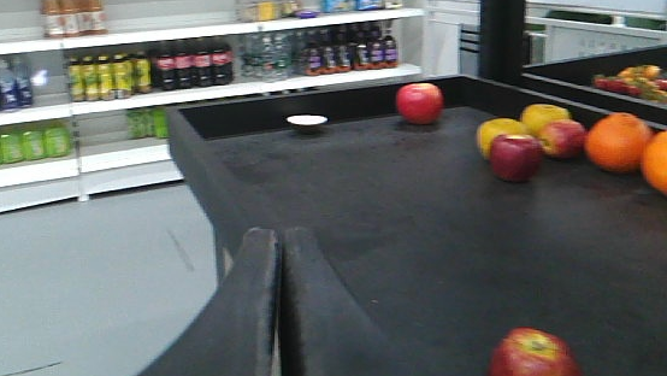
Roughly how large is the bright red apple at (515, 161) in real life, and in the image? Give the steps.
Physical span ≈ 7.2 cm
Edges: (515, 135), (515, 181)
Apparent span = 181 - 135 = 46 px
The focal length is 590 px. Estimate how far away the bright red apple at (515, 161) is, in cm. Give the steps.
Depth = focal length * physical span / apparent span = 590 * 7.2 / 46 = 92.3 cm
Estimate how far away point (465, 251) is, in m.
0.741
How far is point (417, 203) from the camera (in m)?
0.886
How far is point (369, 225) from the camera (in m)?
0.823
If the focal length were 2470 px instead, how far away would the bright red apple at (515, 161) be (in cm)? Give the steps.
Depth = focal length * physical span / apparent span = 2470 * 7.2 / 46 = 386.6 cm
